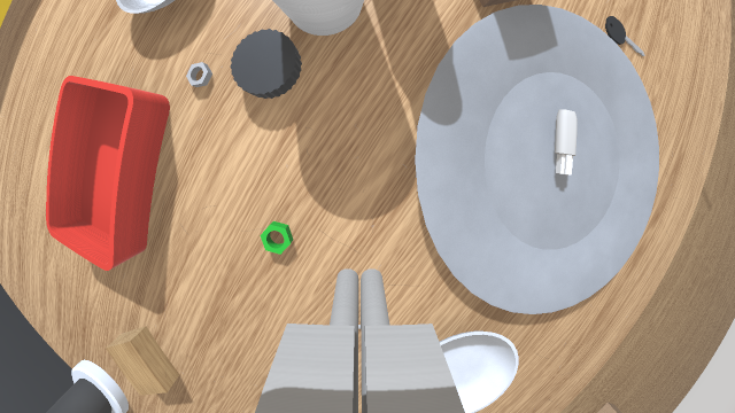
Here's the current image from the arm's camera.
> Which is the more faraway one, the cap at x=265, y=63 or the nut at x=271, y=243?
It's the nut.
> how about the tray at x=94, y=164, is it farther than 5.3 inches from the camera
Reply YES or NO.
YES.
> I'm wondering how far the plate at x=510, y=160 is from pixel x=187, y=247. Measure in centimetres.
Around 25.3 centimetres, point to point.
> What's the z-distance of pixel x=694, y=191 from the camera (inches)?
Estimated at 8.7 inches.
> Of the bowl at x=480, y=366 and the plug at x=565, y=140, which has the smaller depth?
The closer one is the plug.
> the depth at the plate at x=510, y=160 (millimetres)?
It's roughly 204 millimetres from the lens.
